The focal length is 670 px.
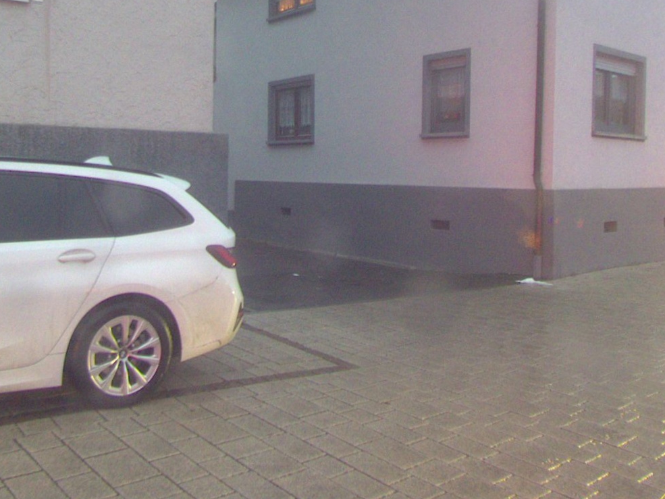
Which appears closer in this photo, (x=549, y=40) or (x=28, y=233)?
(x=28, y=233)

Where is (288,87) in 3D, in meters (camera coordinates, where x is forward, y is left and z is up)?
(15.15, 1.00, 3.57)

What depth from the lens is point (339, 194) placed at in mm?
13758

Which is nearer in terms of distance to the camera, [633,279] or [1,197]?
[1,197]

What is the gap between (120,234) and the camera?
13.0ft

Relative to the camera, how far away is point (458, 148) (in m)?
11.7

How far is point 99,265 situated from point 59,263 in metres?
0.24

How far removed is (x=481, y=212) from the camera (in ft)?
37.2

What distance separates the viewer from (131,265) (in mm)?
3937

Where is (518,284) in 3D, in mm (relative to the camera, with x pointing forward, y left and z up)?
(9553, -2472, -434)

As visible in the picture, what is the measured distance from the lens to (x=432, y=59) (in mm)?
11975

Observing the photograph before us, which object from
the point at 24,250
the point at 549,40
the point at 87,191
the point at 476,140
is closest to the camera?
the point at 24,250

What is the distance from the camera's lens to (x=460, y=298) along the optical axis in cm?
840

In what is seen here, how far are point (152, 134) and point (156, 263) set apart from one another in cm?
247

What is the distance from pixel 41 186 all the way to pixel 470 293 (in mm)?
6152

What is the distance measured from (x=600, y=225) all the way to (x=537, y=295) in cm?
330

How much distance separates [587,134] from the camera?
11.0 m

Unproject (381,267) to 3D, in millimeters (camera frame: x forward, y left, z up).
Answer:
(11106, -755, -264)

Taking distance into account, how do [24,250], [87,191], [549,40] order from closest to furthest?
[24,250] < [87,191] < [549,40]

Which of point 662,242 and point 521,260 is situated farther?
point 662,242

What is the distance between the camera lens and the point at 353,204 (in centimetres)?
1343

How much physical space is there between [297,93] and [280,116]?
2.60 feet

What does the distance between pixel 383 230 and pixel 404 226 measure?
0.51 m
